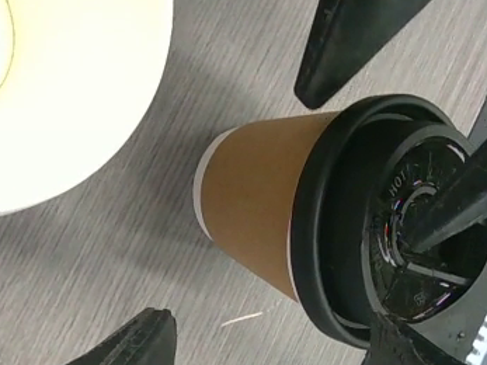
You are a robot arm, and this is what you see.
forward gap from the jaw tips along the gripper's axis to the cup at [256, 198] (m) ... 0.06
